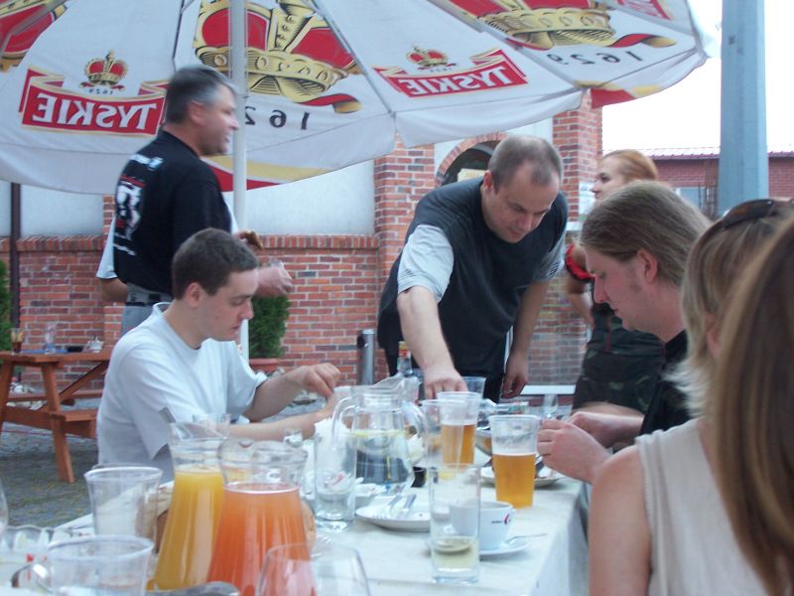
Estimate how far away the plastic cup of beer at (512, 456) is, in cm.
225.4
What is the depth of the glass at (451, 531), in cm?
173.3
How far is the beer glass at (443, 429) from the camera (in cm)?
249.5
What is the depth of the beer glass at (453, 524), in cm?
173.3
